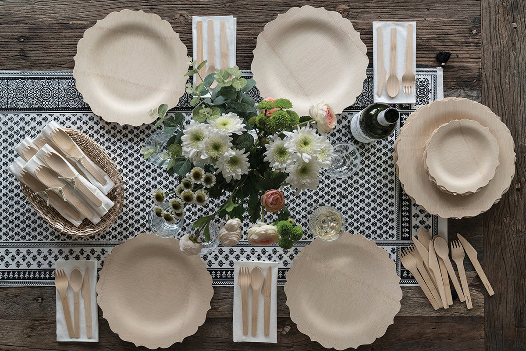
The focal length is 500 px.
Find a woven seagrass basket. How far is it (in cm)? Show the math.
Pixel: (112, 194)
Opposite edges: (62, 232), (104, 152)
Size in pixels = √((104 - 62)² + (232 - 152)²) = 90 px
True size ≈ 20.9 cm
Depth = focal length · true size / size in pixels = 500 · 20.9 / 90 = 116.1 cm
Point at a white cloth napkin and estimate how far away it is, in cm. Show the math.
Pixel: (260, 310)
Opposite edges: (254, 342), (257, 261)
Size in pixels = √((257 - 254)² + (342 - 261)²) = 81 px
True size ≈ 19.6 cm
Depth = focal length · true size / size in pixels = 500 · 19.6 / 81 = 121.0 cm
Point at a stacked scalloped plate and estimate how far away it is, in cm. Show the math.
Pixel: (454, 157)
Opposite edges: (405, 123), (505, 192)
Size in pixels = √((505 - 405)² + (192 - 123)²) = 121 px
True size ≈ 28.5 cm
Depth = focal length · true size / size in pixels = 500 · 28.5 / 121 = 117.8 cm
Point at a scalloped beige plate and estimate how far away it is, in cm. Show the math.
Pixel: (417, 170)
Opposite edges: (412, 113), (490, 206)
Size in pixels = √((490 - 412)² + (206 - 113)²) = 121 px
True size ≈ 28.6 cm
Depth = focal length · true size / size in pixels = 500 · 28.6 / 121 = 118.2 cm
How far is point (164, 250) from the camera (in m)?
1.20
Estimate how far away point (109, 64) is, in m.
1.22
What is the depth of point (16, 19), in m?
1.26
